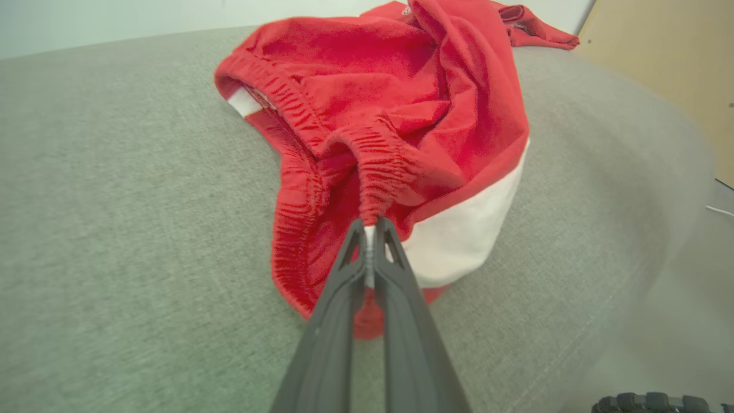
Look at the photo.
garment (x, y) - <401, 97>
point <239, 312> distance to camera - 0.115 metres
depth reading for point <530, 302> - 0.147 metres
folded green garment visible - no
